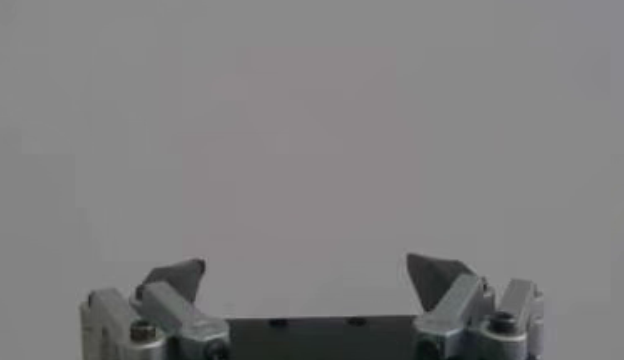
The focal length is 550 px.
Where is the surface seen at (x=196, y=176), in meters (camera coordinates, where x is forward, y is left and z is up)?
(0.402, 0.085, 0.003)

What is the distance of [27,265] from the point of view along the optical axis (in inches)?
15.59

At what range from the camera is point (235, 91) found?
402 millimetres

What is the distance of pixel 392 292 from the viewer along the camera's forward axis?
41.4cm

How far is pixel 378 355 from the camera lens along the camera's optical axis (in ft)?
0.509

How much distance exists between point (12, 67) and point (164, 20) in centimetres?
11.6

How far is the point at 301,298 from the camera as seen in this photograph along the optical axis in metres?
0.410

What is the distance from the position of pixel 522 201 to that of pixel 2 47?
402 millimetres

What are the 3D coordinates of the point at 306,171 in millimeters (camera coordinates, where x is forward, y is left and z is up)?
(410, 4, 7)

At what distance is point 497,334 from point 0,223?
14.38 inches

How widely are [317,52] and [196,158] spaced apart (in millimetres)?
118

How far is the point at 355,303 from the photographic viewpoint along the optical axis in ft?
1.351

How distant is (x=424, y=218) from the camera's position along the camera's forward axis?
1.372 feet

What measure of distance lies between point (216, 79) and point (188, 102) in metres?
0.027

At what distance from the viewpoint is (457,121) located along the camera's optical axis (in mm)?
420

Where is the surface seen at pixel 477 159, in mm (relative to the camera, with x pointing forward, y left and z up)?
(422, -125, 16)

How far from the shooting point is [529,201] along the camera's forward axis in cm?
42.4

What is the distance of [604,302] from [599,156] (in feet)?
0.355
